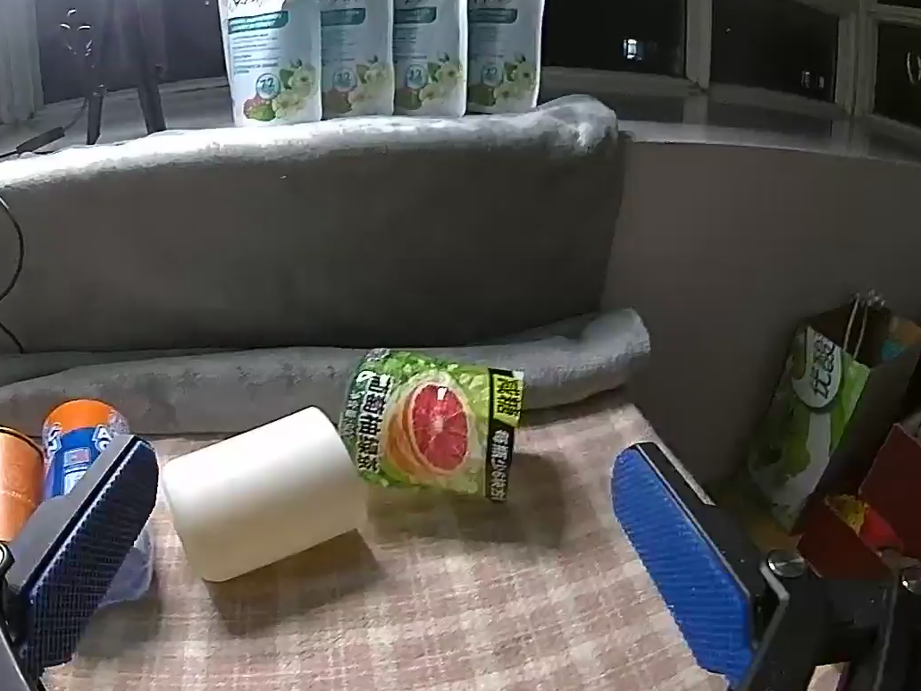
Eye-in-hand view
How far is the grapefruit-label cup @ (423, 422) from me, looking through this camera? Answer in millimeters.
Maybe 281 mm.

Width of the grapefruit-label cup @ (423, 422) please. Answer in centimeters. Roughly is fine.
About 9 cm.

